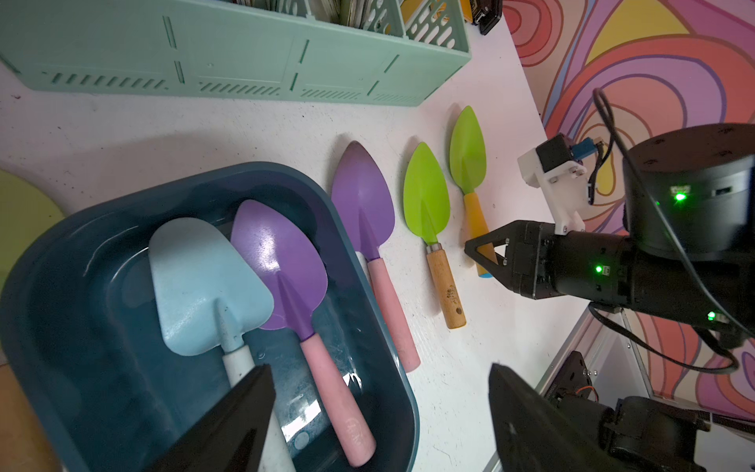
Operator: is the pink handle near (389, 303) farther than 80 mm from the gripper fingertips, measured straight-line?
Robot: yes
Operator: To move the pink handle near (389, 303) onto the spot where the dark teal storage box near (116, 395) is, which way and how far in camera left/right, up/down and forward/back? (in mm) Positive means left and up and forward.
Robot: 168, -26, -101
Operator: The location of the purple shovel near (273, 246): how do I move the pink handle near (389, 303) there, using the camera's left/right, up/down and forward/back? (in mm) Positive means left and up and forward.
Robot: 98, 54, -38
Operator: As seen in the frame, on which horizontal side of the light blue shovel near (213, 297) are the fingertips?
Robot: right
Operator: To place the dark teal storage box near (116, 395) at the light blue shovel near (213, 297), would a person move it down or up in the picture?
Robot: up
